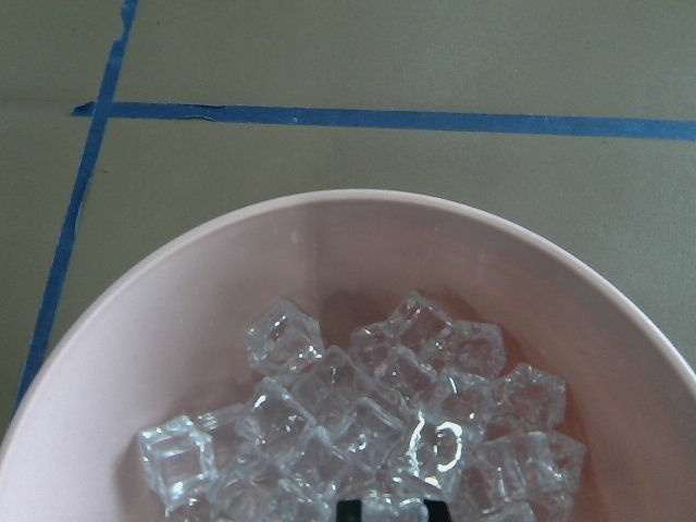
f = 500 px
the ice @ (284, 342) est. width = 30 mm
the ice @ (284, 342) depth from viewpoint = 198 mm
